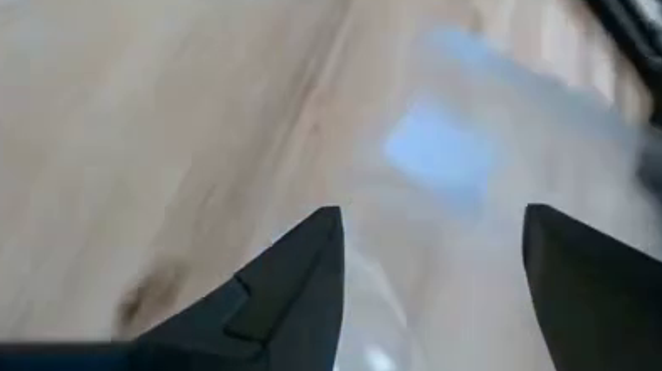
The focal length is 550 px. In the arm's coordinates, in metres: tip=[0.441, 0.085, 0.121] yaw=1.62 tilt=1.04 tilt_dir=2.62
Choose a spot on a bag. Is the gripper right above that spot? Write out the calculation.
Bag: pixel (420, 155)
Where the gripper would land: (163, 308)
Offset right in the picture: about 0.134 m
Offset up in the picture: about 0.101 m
Picture right, in the arm's axes = (cos(yaw), sin(yaw)) = (cos(1.62), sin(1.62)) = (-0.049, 0.999)
Picture up, in the arm's axes = (-sin(yaw), cos(yaw)) = (-0.999, -0.049)
Move = offset right * picture right + offset up * picture up = 0.134 * (-0.049, 0.999) + 0.101 * (-0.999, -0.049) = (-0.107, 0.129) m
New position = tip + move = (0.441, 0.085) + (-0.107, 0.129) = (0.334, 0.214) m
Length of the move = sqrt((-0.107)^2 + 0.129^2) = 0.168 m
Lined up (within 0.02 m)? 0.168 >= 0.02, so no
